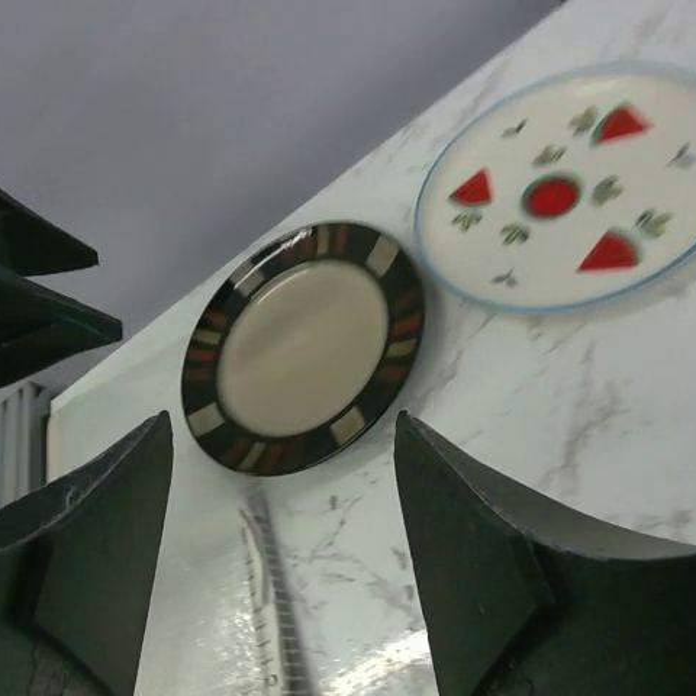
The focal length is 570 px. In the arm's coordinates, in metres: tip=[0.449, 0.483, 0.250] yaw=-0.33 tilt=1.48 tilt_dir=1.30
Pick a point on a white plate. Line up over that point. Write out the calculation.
White plate: pixel (579, 189)
Going straight down, the gripper lands at: (495, 587)
Gap right in the picture ≈ 0.113 m
Gap up in the picture ≈ 0.245 m
Picture right, in the arm's axes = (cos(yaw), sin(yaw)) = (cos(-0.33), sin(-0.33)) = (0.946, -0.324)
Picture up, in the arm's axes = (-sin(yaw), cos(yaw)) = (0.324, 0.946)
Move = gap right · picture right + gap up · picture up = 0.113 · (0.946, -0.324) + 0.245 · (0.324, 0.946) = (0.186, 0.195) m
Target = tip + move = (0.449, 0.483) + (0.186, 0.195) = (0.635, 0.678) m
Distance to move = √(0.186² + 0.195²) = 0.269 m
Lined up already (within 0.02 m)? 0.269 ≥ 0.02, so no
